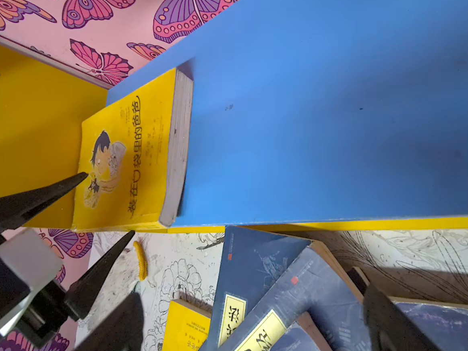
The lateral shift required before the jaws line up with the blue shelf board seen at <376, 85> is 7.1cm to the right.
The approach-axis offset between the TCP and the blue shelf board seen at <376, 85> is 9.9cm.
To face the blue shelf board seen at <376, 85> head-on, the arm should shift in its camera frame up.
